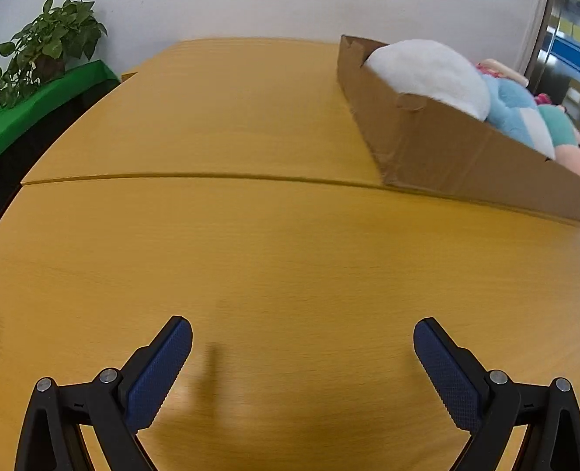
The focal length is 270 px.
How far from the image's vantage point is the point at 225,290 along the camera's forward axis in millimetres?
177

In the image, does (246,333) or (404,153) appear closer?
(246,333)

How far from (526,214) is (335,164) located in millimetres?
274

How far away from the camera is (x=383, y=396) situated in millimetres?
133

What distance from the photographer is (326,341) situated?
156mm

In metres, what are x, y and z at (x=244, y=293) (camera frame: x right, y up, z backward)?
(-0.031, -0.039, -0.176)

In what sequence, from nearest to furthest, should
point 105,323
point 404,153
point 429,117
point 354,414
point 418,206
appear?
point 354,414
point 105,323
point 429,117
point 404,153
point 418,206

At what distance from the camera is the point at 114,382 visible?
62mm

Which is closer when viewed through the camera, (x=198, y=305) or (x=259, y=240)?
(x=198, y=305)

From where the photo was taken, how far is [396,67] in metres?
0.221

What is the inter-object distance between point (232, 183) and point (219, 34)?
0.825 meters

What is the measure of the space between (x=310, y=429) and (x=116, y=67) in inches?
49.07

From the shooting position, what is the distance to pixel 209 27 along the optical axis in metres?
0.694

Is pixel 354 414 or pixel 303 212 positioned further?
pixel 303 212

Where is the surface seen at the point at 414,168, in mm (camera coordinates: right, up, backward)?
(113, 62, -222)

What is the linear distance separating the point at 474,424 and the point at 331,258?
0.508ft

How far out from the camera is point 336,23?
68.3 cm

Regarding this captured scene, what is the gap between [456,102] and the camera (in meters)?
0.194

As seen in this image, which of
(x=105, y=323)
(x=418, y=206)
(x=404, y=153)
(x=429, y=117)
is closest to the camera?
(x=105, y=323)

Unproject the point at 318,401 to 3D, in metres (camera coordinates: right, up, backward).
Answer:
(0.015, -0.094, -0.131)

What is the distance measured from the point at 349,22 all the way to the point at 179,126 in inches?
29.51

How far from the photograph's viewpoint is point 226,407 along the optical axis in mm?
126

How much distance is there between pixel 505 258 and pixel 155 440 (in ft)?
1.076
